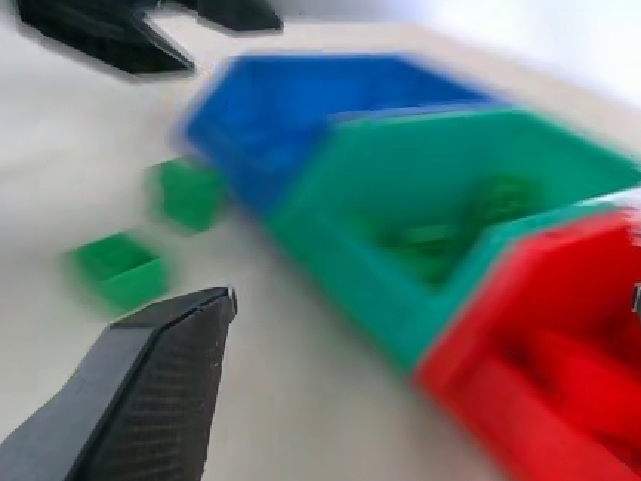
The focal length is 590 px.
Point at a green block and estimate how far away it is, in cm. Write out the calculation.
Location: (116, 268)
Opposite edges: (86, 287), (158, 256)
Apparent size = sqrt((158 - 86)**2 + (287 - 256)**2) = 78 px
Real size ~ 3.3 cm
Distance from the camera = focal length * real size / apparent size = 590 * 3.3 / 78 = 25.0 cm
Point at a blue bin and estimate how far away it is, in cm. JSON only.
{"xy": [258, 126], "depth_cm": 37.5}
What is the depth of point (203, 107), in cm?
35.0
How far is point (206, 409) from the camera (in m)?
0.088
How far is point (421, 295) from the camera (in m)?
0.228
